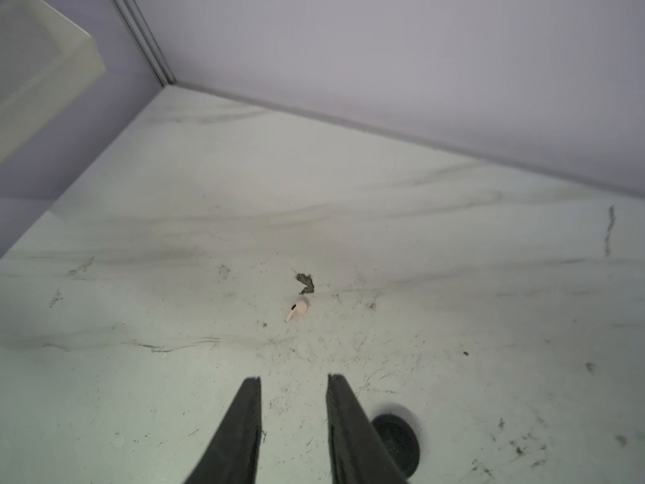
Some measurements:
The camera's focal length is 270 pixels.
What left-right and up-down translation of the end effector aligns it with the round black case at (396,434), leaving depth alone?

0.099 metres right; 0.185 metres down

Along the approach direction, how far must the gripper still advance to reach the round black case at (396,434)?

~0.091 metres

